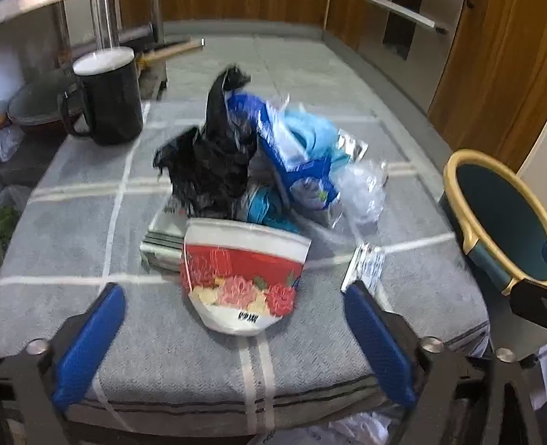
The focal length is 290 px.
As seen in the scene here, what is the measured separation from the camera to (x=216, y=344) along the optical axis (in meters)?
0.202

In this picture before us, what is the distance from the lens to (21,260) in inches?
8.09

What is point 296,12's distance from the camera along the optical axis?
1.380 m

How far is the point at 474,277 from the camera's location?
0.271 m

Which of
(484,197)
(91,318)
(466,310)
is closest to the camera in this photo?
(91,318)

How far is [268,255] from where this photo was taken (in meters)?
0.207

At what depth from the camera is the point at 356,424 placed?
0.324 meters

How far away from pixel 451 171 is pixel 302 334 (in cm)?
29.7

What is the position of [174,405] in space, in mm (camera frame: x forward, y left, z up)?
(177, 69, -139)

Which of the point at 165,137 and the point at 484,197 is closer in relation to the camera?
the point at 165,137

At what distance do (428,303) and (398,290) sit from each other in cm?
3.7

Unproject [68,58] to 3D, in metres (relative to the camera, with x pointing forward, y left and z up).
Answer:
(0.418, 0.415, 0.343)

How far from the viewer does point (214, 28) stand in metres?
1.376

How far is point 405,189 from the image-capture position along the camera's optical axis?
1.145 feet

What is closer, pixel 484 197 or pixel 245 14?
pixel 484 197

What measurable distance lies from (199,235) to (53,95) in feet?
1.719

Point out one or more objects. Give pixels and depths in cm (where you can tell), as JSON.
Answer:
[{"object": "crushed red floral paper cup", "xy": [244, 277], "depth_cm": 20.5}, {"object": "black plastic bag", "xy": [209, 169], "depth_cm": 21.3}, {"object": "black mug", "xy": [108, 98], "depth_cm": 28.0}, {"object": "grey checked table cover", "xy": [59, 239], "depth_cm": 23.1}, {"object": "blue snack bag", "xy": [285, 151]}]
